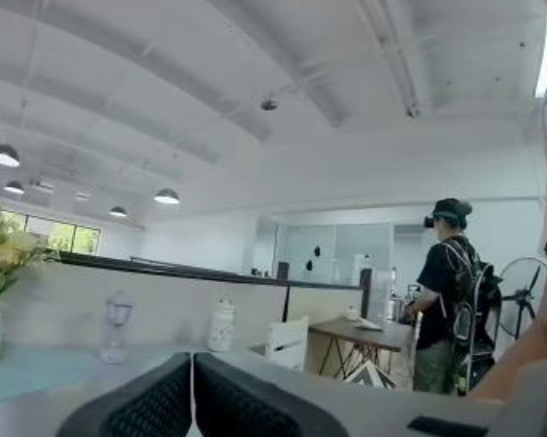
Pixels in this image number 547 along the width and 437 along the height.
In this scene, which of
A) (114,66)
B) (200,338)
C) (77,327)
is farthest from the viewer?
(114,66)

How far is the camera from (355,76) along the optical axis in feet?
10.311

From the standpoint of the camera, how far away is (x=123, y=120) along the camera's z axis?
366.0 cm

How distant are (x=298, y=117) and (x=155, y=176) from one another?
3.781 metres

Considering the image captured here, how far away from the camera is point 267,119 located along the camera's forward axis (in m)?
4.287

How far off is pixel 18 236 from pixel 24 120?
203.08 inches

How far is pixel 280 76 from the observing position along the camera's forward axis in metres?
3.249

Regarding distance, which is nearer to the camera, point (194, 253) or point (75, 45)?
point (75, 45)

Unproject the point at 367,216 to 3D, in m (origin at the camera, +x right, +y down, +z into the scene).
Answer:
(1.864, -0.041, 4.982)

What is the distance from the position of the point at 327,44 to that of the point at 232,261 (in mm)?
3999

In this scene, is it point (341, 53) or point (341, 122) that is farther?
point (341, 122)

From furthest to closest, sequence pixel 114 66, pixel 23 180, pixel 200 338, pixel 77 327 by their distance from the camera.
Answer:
pixel 23 180, pixel 114 66, pixel 200 338, pixel 77 327

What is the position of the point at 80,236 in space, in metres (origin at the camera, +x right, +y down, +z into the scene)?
(-4.218, 0.356, 4.170)

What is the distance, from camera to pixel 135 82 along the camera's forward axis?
3.046 m

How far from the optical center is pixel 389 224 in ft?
16.437

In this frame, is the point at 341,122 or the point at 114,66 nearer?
the point at 114,66

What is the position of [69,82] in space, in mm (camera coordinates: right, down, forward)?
(-3054, -2352, 2663)

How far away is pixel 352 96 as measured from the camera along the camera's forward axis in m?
3.565

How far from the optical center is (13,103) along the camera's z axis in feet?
7.563

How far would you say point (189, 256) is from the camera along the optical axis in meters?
5.259

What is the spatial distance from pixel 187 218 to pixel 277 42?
4.272m

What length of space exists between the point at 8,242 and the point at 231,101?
13.485 ft

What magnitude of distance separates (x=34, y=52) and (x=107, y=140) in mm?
2502
